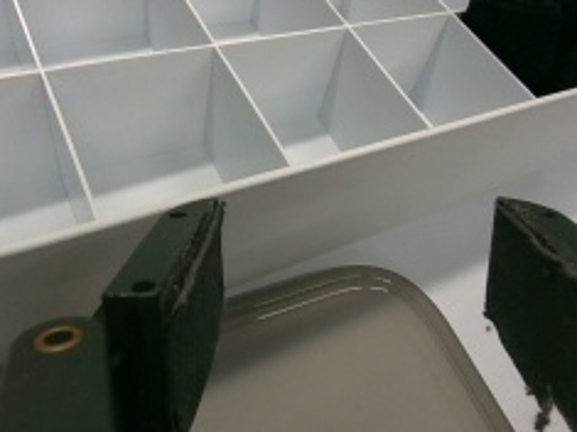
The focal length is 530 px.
[request] Give me the depth of point (534, 430). Tell me briefly.
[reply] Depth: 7.8 inches.
[request] Give me the depth of the black sock seen at (536, 25). Tell me briefly.
[reply] Depth: 8.9 inches.
[request] Give me the depth of the white divided tray seen at (178, 123). Tell me briefly.
[reply] Depth: 8.9 inches.
[request] Give me the depth of point (502, 148). Tell me briefly.
[reply] Depth: 8.2 inches.
[request] Give me the depth of point (146, 92). Tell me briefly.
[reply] Depth: 8.1 inches.
[request] Give me the depth of point (170, 45). Tell me briefly.
[reply] Depth: 9.7 inches.
[request] Depth reading at point (276, 310)? Tell me briefly.
[reply] Close to 7.9 inches.
